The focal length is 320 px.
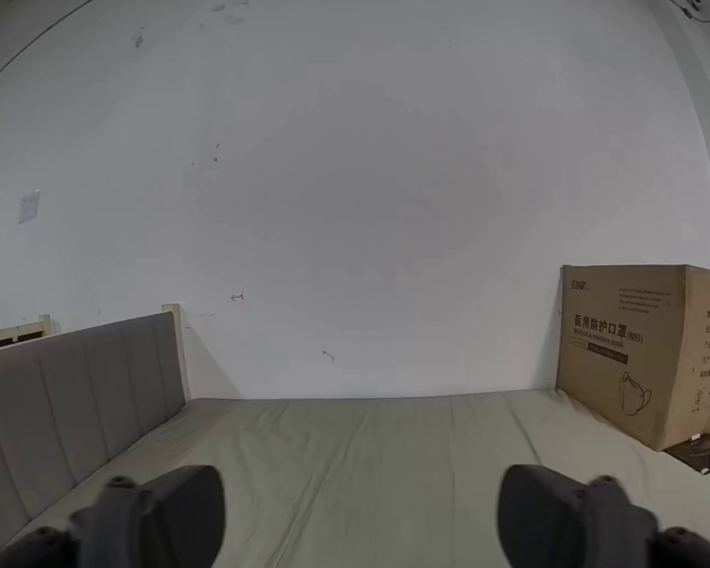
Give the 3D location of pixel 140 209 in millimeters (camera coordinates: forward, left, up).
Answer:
(1131, 897, 346)

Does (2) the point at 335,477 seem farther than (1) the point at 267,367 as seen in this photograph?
No

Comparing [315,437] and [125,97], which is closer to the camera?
[315,437]

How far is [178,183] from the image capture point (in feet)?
3.699

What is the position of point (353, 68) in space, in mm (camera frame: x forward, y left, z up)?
(1109, 9, 875)

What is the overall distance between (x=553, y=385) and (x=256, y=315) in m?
1.224

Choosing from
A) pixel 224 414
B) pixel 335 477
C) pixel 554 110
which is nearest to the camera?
pixel 335 477

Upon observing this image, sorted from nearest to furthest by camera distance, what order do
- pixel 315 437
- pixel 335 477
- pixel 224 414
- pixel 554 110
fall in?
pixel 335 477 → pixel 315 437 → pixel 224 414 → pixel 554 110

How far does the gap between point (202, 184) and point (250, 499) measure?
109.8 centimetres

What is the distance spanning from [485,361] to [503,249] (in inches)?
16.86

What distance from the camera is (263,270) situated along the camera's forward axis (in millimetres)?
1122

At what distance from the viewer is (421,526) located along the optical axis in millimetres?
428

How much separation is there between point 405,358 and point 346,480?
1.909 ft

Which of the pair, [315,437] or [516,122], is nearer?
[315,437]

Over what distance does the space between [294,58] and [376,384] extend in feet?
4.451

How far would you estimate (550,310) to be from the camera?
3.615 feet

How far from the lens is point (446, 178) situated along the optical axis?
1.106m

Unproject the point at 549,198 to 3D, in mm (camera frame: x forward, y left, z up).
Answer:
(1095, -767, 368)

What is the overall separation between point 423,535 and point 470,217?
1.016 meters

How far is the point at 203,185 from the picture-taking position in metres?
1.126

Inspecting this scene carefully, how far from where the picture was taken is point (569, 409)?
85.1cm

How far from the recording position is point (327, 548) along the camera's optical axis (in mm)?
382

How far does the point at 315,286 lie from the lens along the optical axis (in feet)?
3.670
